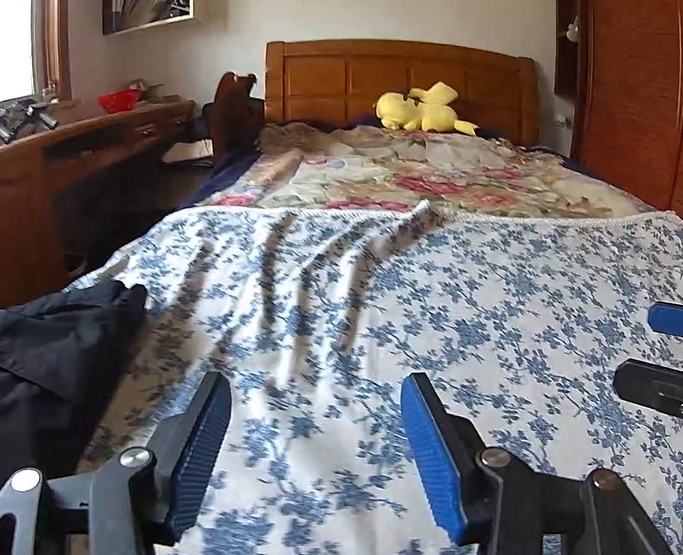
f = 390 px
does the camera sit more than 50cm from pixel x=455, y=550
No.
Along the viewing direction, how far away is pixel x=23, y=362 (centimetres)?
Somewhere near 28.3cm.
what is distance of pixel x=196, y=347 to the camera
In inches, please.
Roughly 16.9in from the viewpoint.
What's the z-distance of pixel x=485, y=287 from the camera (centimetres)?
I'd say 58.2cm.
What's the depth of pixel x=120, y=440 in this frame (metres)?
I'd estimate 0.284m.
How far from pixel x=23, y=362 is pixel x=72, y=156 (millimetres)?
About 1082mm apart.
